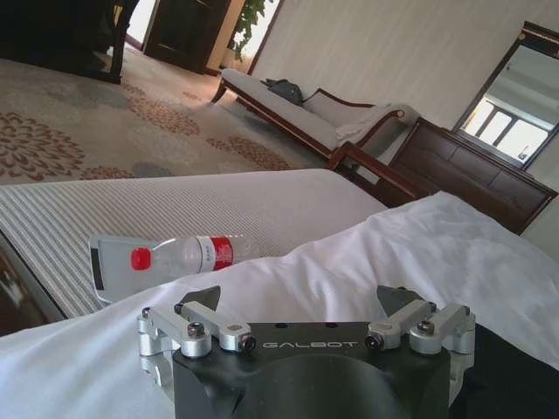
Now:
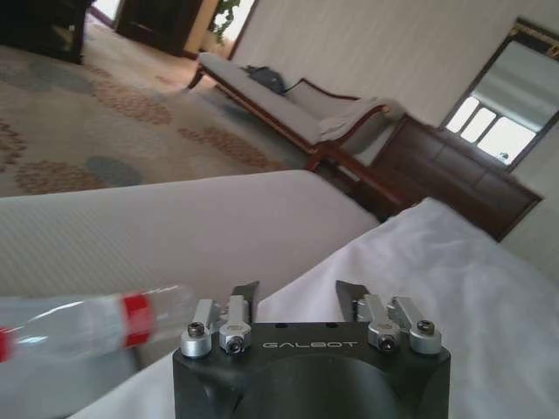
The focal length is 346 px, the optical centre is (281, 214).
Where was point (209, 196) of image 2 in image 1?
[250, 185]
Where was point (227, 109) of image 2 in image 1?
[249, 120]
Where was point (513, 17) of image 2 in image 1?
[520, 21]
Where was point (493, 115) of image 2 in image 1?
[509, 119]
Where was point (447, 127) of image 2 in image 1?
[462, 129]
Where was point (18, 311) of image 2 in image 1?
[142, 246]
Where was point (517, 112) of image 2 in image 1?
[531, 113]
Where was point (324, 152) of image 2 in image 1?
[343, 152]
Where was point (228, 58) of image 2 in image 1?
[247, 73]
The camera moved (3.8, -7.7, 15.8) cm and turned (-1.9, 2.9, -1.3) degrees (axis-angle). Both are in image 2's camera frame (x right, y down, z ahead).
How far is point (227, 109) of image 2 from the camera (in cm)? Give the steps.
Match in image 1: (249, 120)
Lens distortion: small
With the camera's turn undone = (249, 120) rotated by (1.9, -2.9, 1.3) degrees = (233, 106)
Shift in x = 233 − 227 = 6 px, too small to triangulate
Estimated depth ≈ 343.9 cm
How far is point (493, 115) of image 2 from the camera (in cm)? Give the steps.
Match in image 1: (509, 119)
Lens distortion: small
With the camera's turn undone = (509, 119) rotated by (1.9, -2.9, 1.3) degrees = (489, 115)
Shift in x = 489 − 493 = -4 px, too small to triangulate
Estimated depth ≈ 285.5 cm
